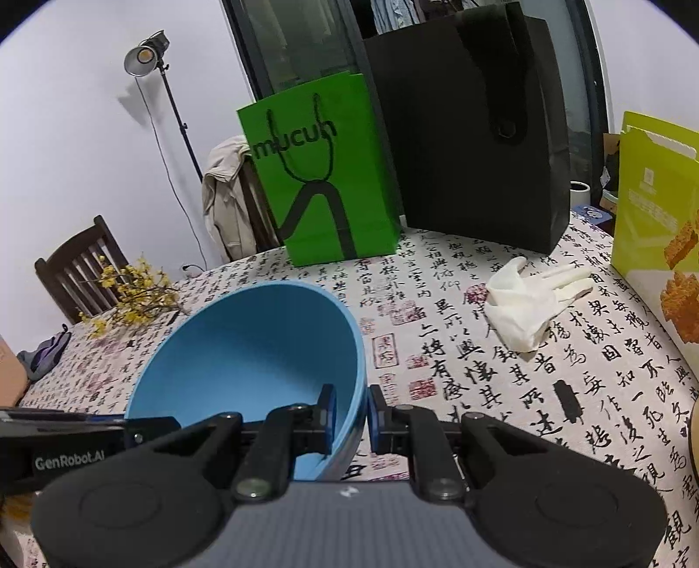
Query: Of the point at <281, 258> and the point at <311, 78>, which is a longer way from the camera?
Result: The point at <311, 78> is farther.
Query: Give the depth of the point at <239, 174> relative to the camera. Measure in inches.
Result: 43.4in.
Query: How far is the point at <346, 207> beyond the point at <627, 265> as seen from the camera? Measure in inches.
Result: I'd say 6.7in.
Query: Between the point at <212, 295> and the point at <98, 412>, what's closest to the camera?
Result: The point at <98, 412>, by the look of it.
